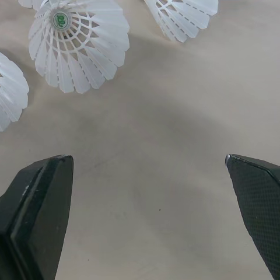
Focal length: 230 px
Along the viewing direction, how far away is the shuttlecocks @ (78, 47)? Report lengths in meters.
0.162 meters
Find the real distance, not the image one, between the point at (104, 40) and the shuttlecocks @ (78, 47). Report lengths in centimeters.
2.0 centimeters
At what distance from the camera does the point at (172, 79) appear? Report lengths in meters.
0.157 meters
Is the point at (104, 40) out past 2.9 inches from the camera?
yes
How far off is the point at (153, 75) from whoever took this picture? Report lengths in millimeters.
157 millimeters
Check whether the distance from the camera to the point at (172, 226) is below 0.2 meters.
yes
